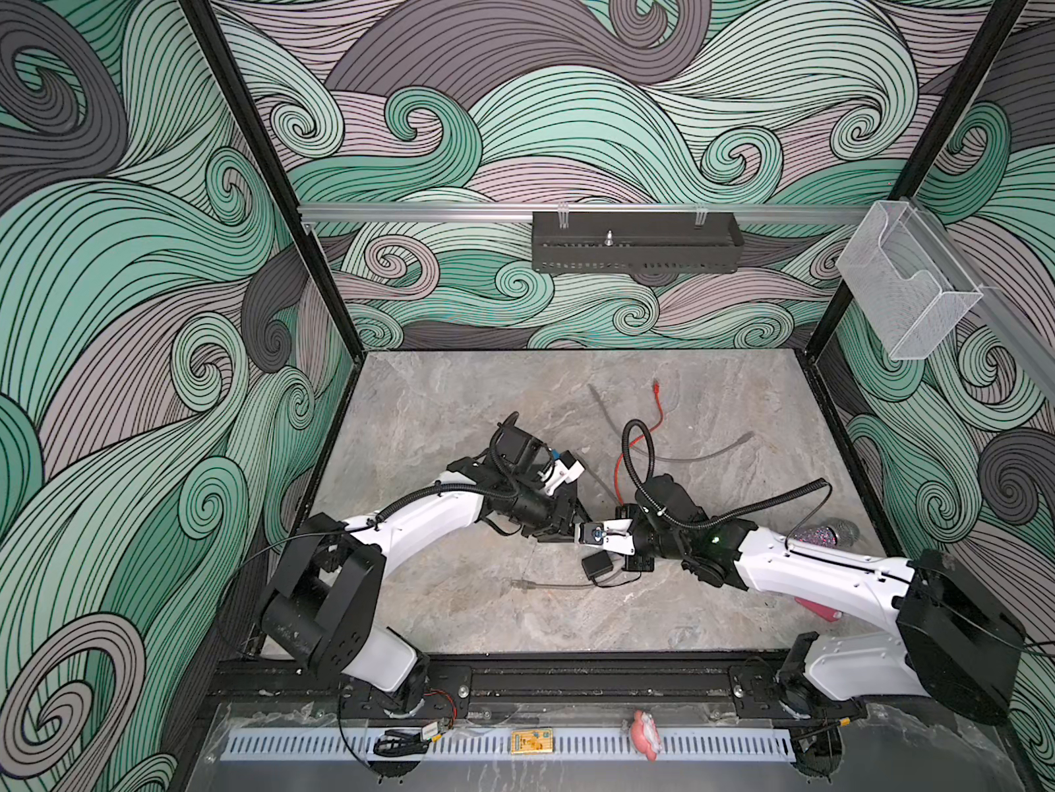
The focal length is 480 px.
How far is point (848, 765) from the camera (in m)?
0.701
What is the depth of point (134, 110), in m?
0.632
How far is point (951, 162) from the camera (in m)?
0.850
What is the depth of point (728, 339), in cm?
127.5
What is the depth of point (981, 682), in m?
0.410
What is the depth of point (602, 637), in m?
0.809
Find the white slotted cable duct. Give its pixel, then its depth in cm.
(242, 744), 70.7 cm
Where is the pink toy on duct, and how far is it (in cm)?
(646, 734), 66.8 cm
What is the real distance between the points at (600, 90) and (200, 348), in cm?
78.0
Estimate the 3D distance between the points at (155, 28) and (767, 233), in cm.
109.6
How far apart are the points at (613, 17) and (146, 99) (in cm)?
68.1
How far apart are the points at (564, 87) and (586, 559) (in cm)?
83.7
